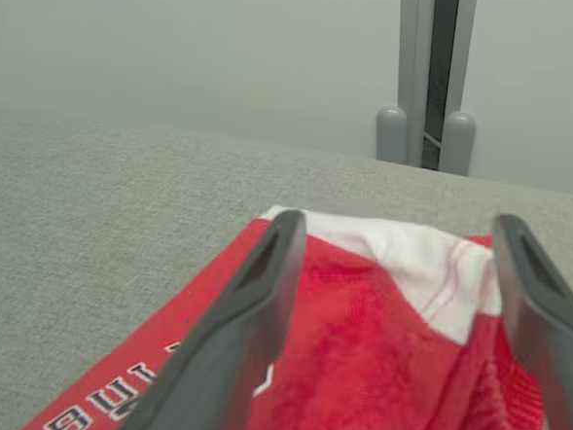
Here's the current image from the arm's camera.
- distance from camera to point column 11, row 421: 18.4 cm
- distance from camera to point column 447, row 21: 48.9 cm
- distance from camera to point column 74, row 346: 20.5 cm
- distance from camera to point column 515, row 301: 8.1 cm
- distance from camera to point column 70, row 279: 23.5 cm
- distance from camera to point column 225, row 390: 7.3 cm
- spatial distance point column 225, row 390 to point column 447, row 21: 51.2 cm
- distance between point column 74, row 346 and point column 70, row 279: 4.0 cm
